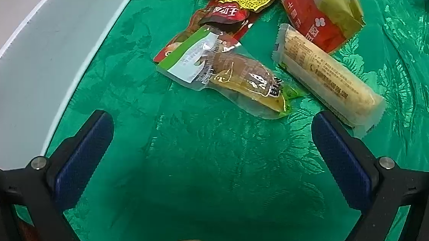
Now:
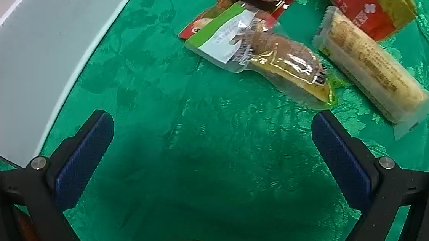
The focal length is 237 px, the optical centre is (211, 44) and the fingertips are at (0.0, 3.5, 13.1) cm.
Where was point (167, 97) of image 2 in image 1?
[145, 115]
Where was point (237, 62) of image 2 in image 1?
[200, 81]
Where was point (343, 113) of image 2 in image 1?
[301, 120]
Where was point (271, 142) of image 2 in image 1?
[233, 149]
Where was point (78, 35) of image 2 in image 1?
[67, 63]
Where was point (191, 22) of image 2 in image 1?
[164, 46]
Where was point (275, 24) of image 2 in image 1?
[236, 44]
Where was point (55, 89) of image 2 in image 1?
[50, 111]
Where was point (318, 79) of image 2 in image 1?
[272, 92]
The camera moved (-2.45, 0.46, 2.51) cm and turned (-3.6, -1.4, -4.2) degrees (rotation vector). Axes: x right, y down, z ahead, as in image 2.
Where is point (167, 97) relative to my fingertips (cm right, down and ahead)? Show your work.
Same point in image 1: (145, 115)
Lens distortion: too large to triangulate
Depth by eye ≈ 18.2 cm
Right of the camera = (x − centre x) × depth / focal length = (167 − 211) × 18.2 / 237 = -3.4 cm
Down from the camera = (y − centre y) × depth / focal length = (97 − 44) × 18.2 / 237 = 4.1 cm
From the fingertips = (right, down, depth) − fingertips = (-3.4, 4.1, 18.2) − (0.0, 3.5, 13.1) = (-3.4, 0.6, 5.1) cm
Between the fingers? no
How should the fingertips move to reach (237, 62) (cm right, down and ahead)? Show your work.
Same point in image 1: (200, 81)
Lens distortion: small
Corrected for the turn = (200, 81) rotated by (3.6, 1.4, 4.2) degrees = (204, 65)
Shift in x = 204 − 237 = -33 px
Pixels from centre = 204 − 211 = -7 px
Depth = (focal length × move right − pixels from centre × move ahead) / shift = (237 × (-2.45) − (-7) × 2.51) / (-33) = (-580.65 − (-17.57)) / (-33) = -563.08 / (-33) = 17.1 cm
Right of the camera = (x − centre x) × depth / focal length = (237 − 211) × 17.1 / 237 = 1.9 cm
Down from the camera = (y − centre y) × depth / focal length = (62 − 44) × 17.1 / 237 = 1.3 cm
From the fingertips = (right, down, depth) − fingertips = (1.9, 1.3, 17.1) − (0.0, 3.5, 13.1) = (1.9, -2.2, 4.0) cm
Between the fingers? no
